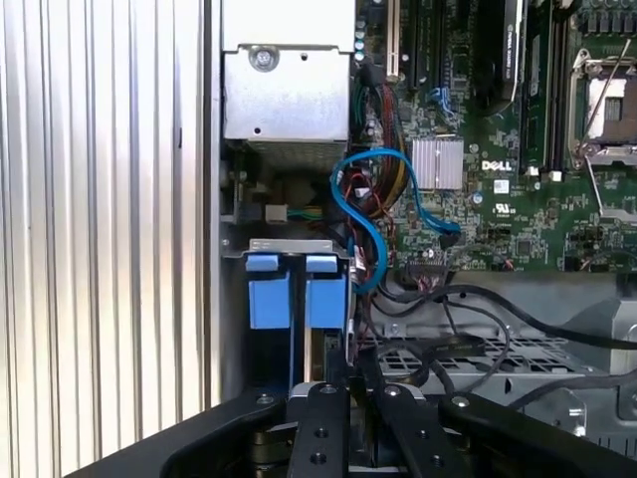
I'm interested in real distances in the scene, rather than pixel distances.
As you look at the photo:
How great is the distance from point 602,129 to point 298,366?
0.329 metres

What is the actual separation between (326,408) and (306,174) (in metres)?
0.252

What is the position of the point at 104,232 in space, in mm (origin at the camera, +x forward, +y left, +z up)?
(361, 197, 11)

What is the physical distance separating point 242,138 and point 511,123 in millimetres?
257

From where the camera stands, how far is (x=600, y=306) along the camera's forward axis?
0.940ft

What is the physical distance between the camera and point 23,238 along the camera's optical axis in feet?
1.179

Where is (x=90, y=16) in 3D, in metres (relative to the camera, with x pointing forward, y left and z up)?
(0.352, 0.206, 0.206)

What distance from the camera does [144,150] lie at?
0.359 m

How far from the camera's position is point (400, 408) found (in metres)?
0.098

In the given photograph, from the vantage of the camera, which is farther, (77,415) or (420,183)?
(77,415)

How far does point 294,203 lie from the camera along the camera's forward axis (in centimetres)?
34.3

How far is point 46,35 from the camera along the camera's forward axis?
352 mm

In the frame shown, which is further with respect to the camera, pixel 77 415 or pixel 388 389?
pixel 77 415

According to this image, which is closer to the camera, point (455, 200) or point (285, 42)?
point (285, 42)

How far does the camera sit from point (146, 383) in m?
0.369

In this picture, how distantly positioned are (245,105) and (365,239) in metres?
0.138

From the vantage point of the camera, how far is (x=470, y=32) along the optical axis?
0.334 meters
